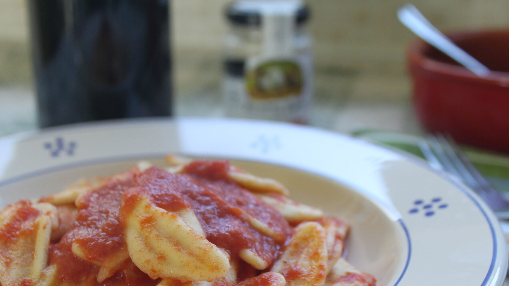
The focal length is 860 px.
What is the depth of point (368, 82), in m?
0.907
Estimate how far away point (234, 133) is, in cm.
57.4
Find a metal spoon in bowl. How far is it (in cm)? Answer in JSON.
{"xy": [438, 39], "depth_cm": 71.1}
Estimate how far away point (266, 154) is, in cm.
55.2
